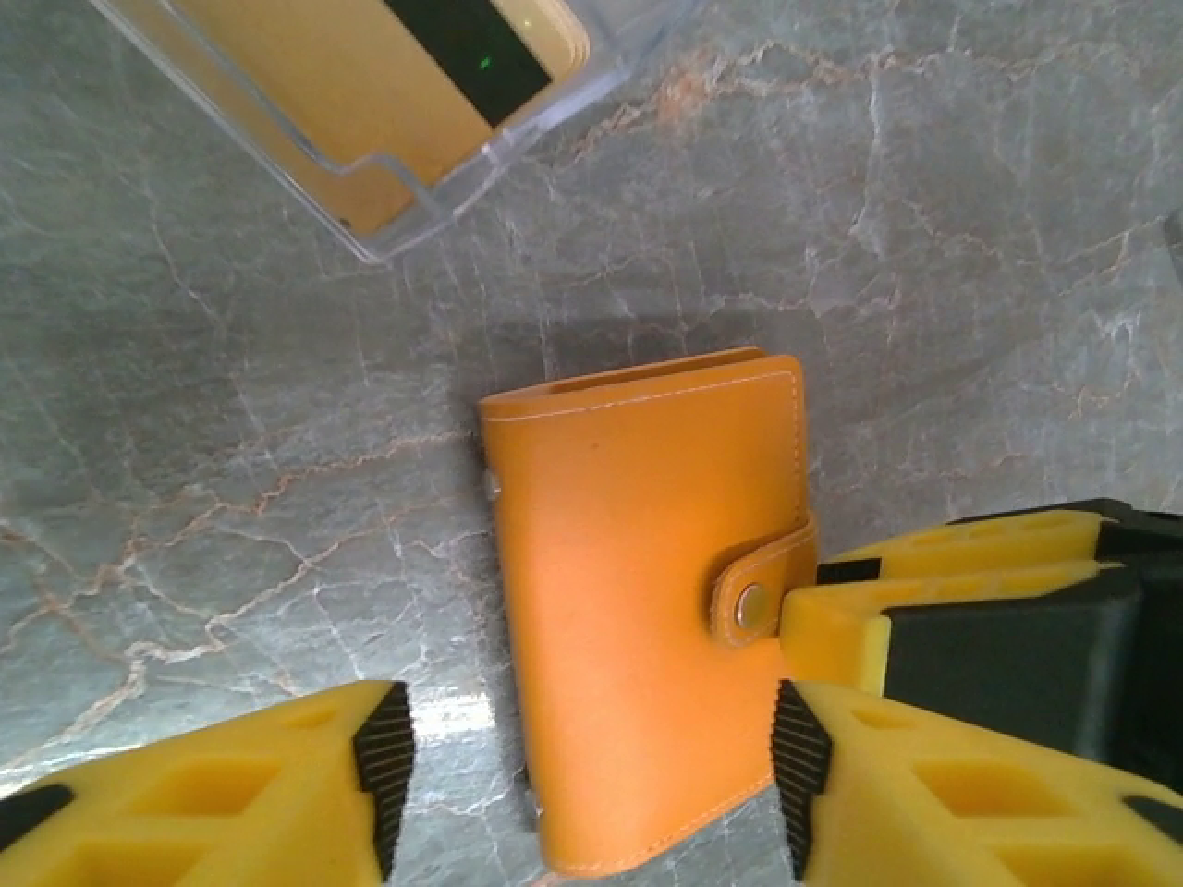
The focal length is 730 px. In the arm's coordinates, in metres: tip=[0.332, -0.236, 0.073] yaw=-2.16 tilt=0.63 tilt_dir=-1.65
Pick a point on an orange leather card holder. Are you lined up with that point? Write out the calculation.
Orange leather card holder: at (651, 509)
Going straight down, the gripper lands at: (431, 581)
Gap right in the image: about 0.040 m
Gap up in the image: about 0.012 m
Image right, in the arm's axes = (cos(yaw), sin(yaw)) = (cos(-2.16), sin(-2.16)) = (-0.556, -0.831)
Image up, in the arm's axes = (-sin(yaw), cos(yaw)) = (0.831, -0.556)
Move = gap right * image right + gap up * image up = 0.040 * (-0.556, -0.831) + 0.012 * (0.831, -0.556) = (-0.012, -0.040) m
Target = tip + move = (0.332, -0.236) + (-0.012, -0.040) = (0.320, -0.276) m
Distance to move = sqrt((-0.012)^2 + (-0.040)^2) = 0.042 m
Lined up (within 0.02 m)? 0.042 >= 0.02, so no
